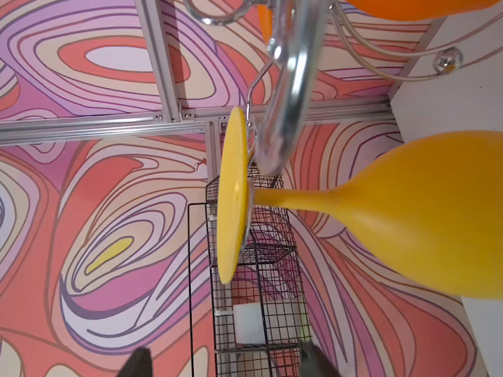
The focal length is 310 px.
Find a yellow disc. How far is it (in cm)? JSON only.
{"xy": [230, 247], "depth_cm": 12.4}
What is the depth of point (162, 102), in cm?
61.3
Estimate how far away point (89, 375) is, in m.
0.509
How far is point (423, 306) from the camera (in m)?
0.543
